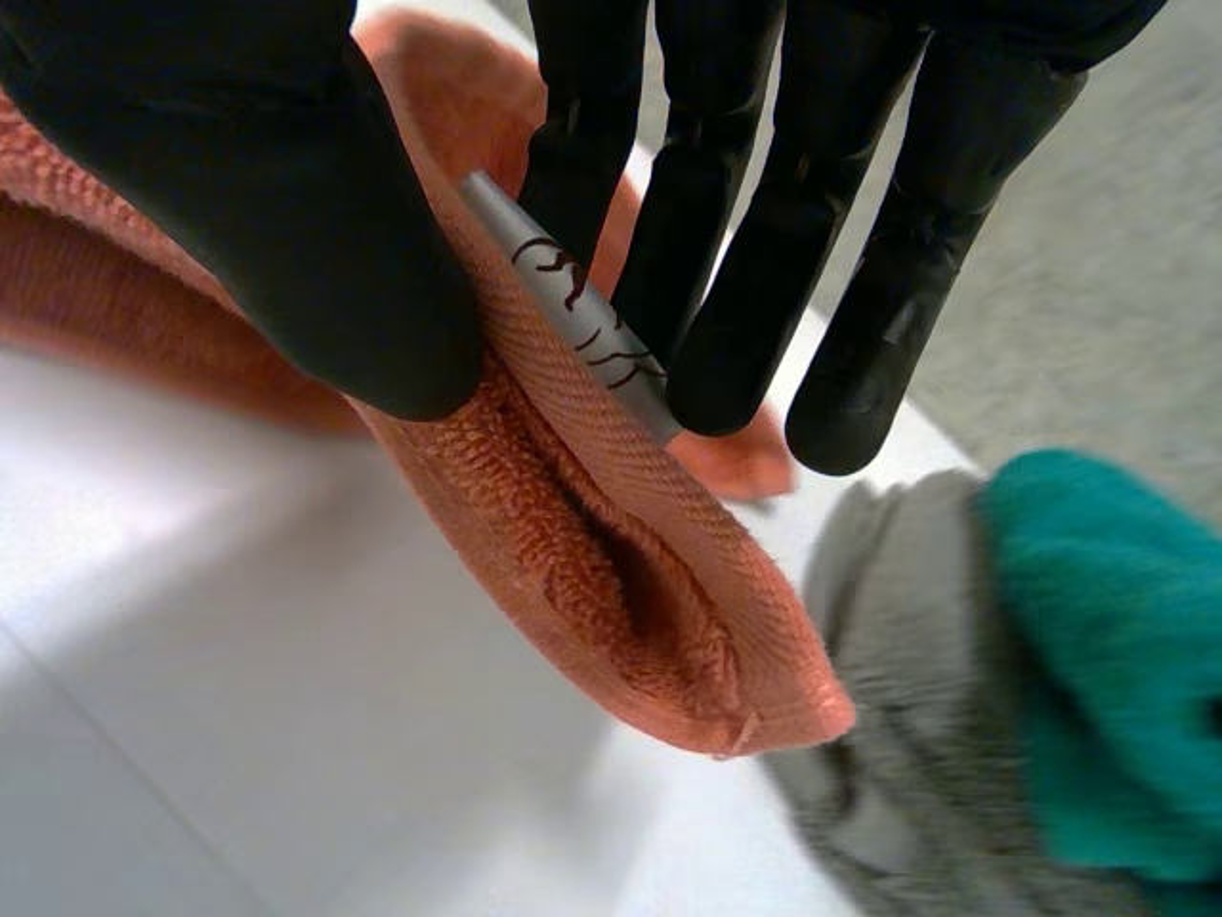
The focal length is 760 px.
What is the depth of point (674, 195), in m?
0.13
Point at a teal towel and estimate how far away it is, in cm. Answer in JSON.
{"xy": [1110, 574], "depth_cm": 16.3}
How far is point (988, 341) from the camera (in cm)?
54.4
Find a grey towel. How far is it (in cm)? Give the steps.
Pixel: (909, 807)
Endpoints: (784, 789), (1014, 696)
Span in pixels = sqrt((1014 - 784)^2 + (789 - 696)^2) = 248 px
Real span: about 6.4 cm
Distance from the camera = focal length * real span / span in pixels = 760 * 6.4 / 248 = 19.6 cm
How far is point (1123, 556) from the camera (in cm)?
17.3
